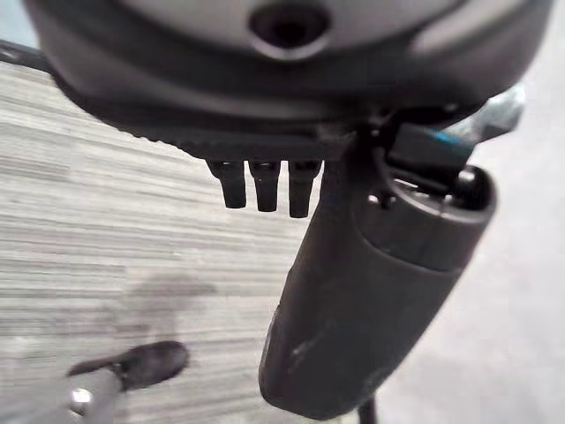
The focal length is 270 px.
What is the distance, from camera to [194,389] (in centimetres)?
52.0

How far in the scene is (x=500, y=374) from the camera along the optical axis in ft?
1.51

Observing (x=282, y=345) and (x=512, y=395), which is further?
(x=512, y=395)

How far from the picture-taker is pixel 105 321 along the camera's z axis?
48.8 cm

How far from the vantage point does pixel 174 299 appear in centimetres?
55.0

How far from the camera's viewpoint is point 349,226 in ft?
0.20

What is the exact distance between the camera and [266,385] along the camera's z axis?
91 millimetres

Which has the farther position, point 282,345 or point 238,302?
point 238,302

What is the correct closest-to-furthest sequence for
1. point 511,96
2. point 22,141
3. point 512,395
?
point 511,96 < point 512,395 < point 22,141

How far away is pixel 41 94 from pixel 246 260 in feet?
1.84

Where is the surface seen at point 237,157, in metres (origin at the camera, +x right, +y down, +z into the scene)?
(-0.014, -0.018, 0.076)

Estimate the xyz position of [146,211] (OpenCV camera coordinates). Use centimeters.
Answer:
(-30.1, -2.0, 57.9)

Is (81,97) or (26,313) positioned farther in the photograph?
(26,313)

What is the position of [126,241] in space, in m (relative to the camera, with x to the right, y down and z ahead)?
(-0.324, 0.043, 0.543)

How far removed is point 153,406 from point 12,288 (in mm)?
318

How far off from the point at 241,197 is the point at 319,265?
0.10 m

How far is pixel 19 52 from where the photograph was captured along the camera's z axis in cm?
53.1

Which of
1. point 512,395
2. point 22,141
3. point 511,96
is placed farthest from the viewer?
point 22,141

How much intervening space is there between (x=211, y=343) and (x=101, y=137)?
20.01 inches

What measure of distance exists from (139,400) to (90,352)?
4.78 inches

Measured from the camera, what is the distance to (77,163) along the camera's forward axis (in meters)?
0.55

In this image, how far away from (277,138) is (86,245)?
594 mm

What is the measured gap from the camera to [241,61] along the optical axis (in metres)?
0.04
